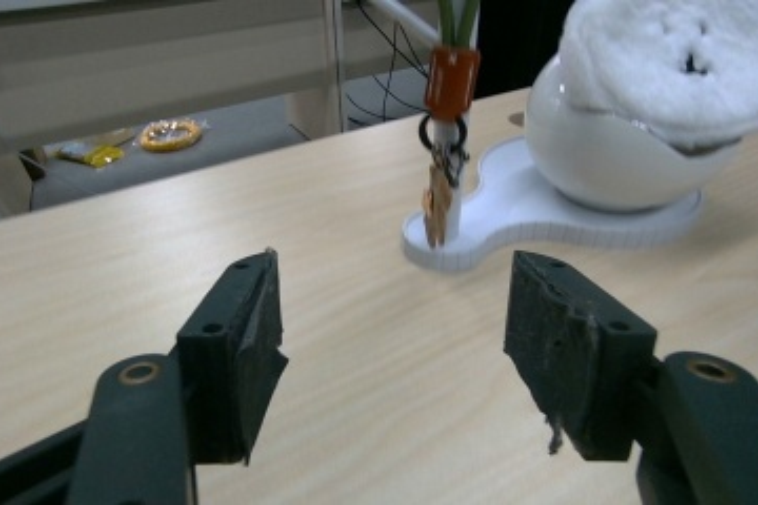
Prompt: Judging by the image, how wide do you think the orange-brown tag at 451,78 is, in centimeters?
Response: 2.4 cm

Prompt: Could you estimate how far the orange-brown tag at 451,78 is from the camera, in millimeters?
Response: 236 mm

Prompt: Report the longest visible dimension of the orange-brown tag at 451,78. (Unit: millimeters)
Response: 37 mm

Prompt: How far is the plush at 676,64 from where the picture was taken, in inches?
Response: 10.8 in

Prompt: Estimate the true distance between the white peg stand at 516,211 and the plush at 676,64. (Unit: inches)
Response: 5.0 in

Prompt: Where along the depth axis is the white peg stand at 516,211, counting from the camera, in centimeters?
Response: 32.7 cm

